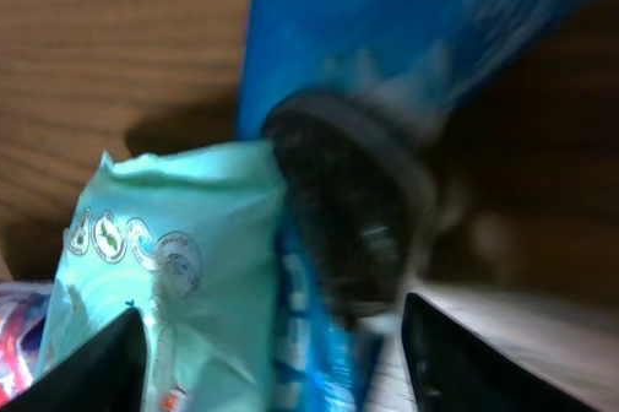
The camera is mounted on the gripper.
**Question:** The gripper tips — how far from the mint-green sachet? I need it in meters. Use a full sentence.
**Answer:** The Euclidean distance from the gripper fingertips to the mint-green sachet is 0.029 m.

